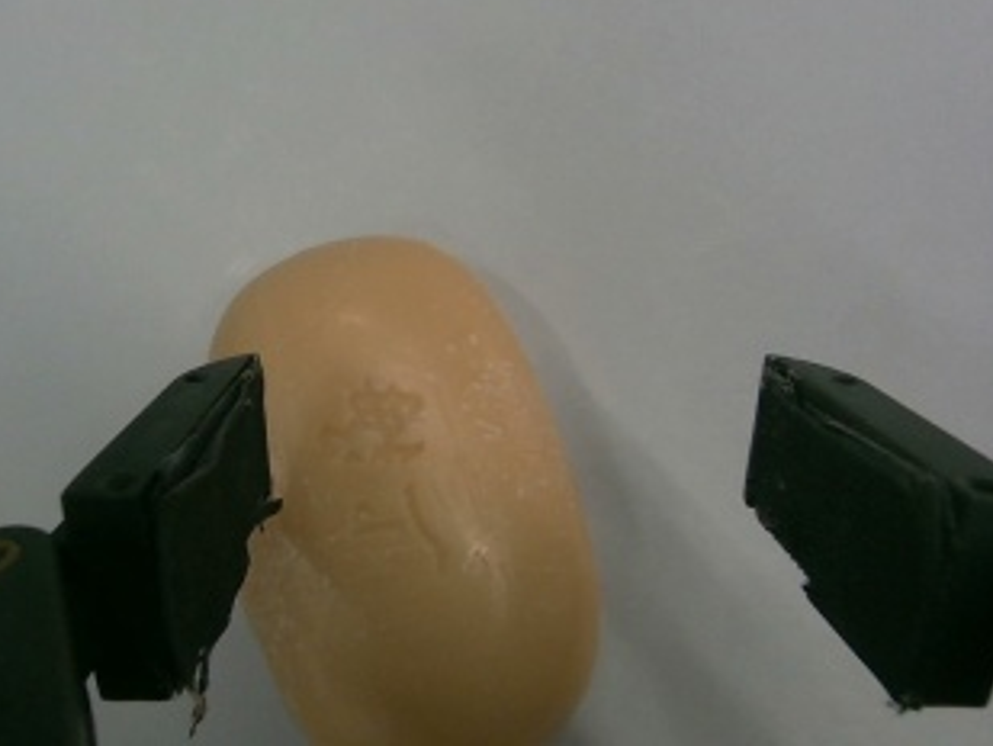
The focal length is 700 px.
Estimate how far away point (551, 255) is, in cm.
14.9
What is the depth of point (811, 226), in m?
0.15
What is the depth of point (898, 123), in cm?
15.5
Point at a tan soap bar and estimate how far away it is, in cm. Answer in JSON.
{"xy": [419, 596], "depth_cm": 10.9}
